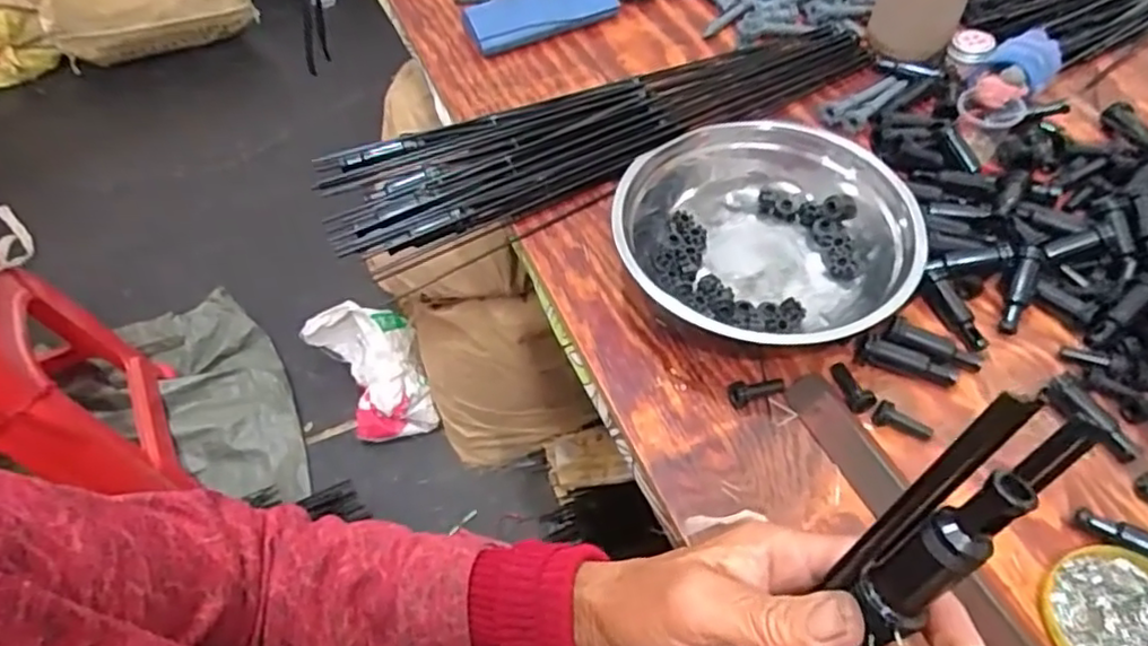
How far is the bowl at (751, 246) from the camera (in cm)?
54.9
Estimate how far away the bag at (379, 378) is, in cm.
132.1
